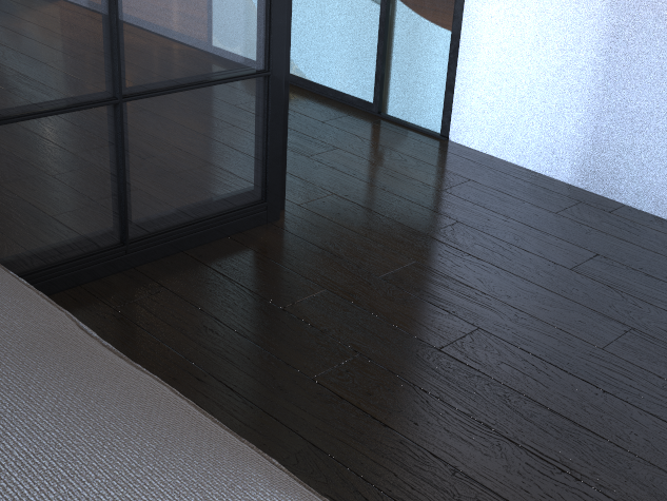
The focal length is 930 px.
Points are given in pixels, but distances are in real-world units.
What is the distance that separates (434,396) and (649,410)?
460 millimetres

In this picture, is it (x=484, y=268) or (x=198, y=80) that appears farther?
(x=484, y=268)

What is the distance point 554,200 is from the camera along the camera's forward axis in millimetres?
2965

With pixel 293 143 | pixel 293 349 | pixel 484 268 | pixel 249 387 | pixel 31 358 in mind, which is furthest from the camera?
pixel 293 143

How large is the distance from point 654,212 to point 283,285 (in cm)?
128

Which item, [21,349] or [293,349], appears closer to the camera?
[21,349]

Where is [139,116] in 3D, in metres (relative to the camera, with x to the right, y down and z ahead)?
(-0.46, -0.32, 2.27)

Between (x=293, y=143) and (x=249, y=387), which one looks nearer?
(x=249, y=387)

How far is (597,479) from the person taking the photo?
5.68ft

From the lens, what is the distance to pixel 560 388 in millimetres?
2001

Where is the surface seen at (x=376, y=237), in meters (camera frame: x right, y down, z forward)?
(0.12, -0.04, 2.64)

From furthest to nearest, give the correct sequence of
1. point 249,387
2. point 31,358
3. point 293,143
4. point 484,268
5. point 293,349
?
point 293,143 > point 484,268 > point 293,349 > point 249,387 > point 31,358

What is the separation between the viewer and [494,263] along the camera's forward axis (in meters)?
2.54

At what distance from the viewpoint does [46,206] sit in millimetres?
2176

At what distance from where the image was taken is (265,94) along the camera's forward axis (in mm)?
2520

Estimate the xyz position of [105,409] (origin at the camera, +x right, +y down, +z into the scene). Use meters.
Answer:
(-0.29, 0.21, 1.24)

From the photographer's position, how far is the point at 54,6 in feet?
6.62

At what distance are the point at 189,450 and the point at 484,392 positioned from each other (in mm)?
936

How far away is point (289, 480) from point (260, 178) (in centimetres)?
154

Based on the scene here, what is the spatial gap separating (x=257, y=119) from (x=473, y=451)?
115cm

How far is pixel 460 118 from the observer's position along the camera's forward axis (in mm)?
3371

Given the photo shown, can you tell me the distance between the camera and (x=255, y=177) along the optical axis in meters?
2.60

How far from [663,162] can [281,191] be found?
1.18m
